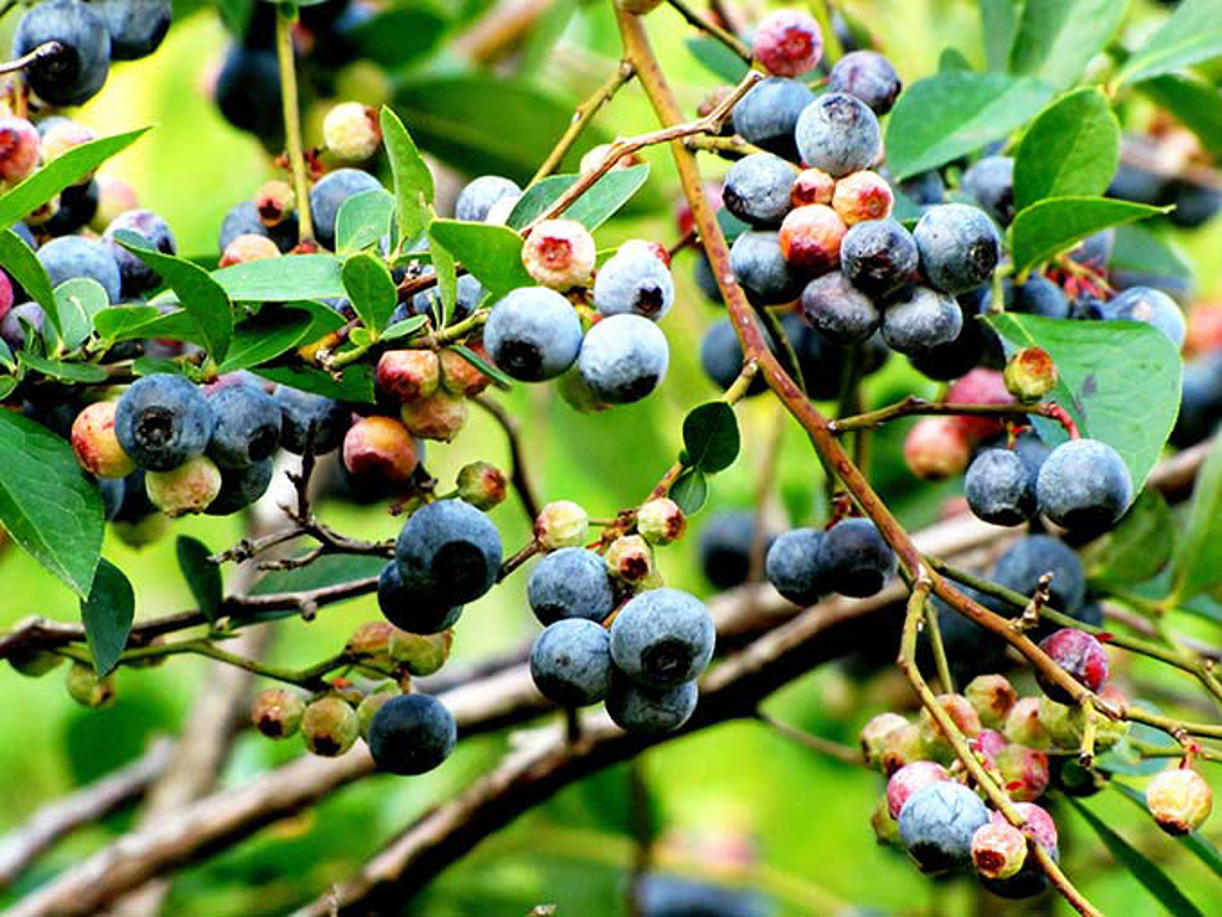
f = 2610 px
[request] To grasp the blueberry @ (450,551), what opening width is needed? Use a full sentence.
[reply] A grasp on the blueberry @ (450,551) requires a jaw opening of about 1.1 cm.
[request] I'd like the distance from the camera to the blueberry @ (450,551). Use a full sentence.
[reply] Relative to the camera, the blueberry @ (450,551) sits at a depth of 28.6 cm.
